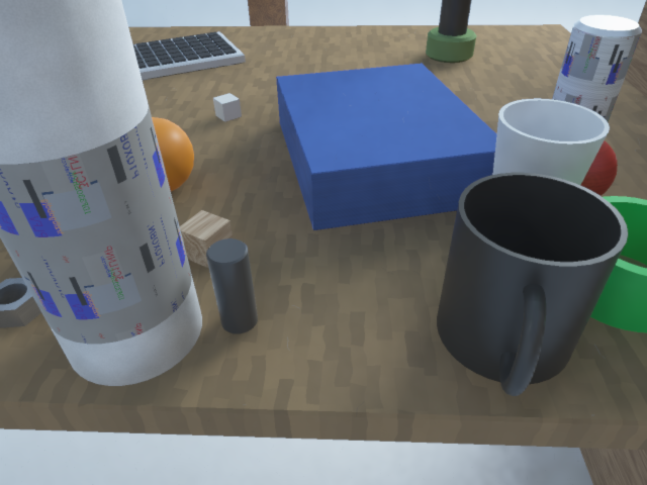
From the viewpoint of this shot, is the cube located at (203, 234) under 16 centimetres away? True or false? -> false
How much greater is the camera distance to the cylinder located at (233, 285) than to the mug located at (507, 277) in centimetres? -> 5.1 centimetres
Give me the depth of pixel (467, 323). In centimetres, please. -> 28.7 centimetres
